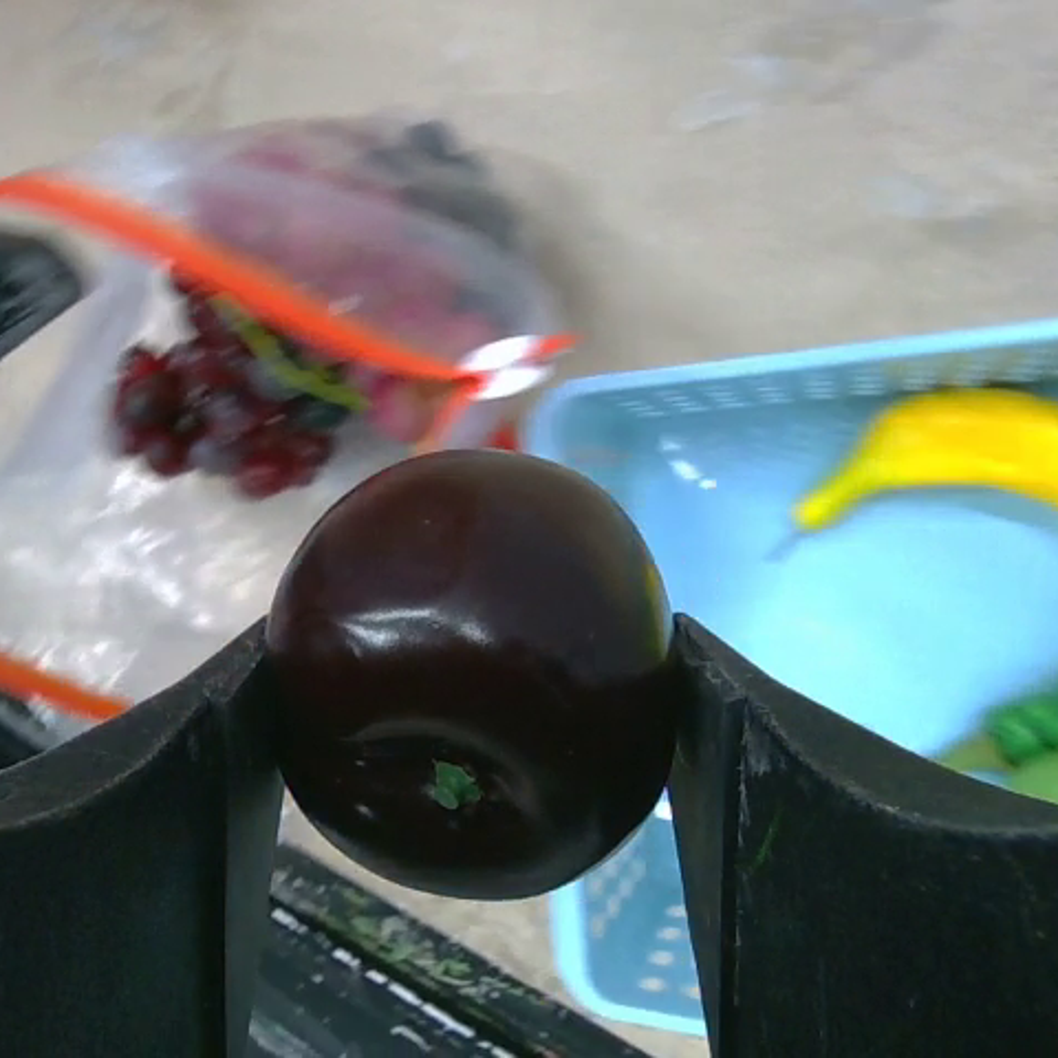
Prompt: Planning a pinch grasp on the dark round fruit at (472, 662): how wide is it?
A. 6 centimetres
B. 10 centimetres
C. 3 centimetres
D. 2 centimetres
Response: A

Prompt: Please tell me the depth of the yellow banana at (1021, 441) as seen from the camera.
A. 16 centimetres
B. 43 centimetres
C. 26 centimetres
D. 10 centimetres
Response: C

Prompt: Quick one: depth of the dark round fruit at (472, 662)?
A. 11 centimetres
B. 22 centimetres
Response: A

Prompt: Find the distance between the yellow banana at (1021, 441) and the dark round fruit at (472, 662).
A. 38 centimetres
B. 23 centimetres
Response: B

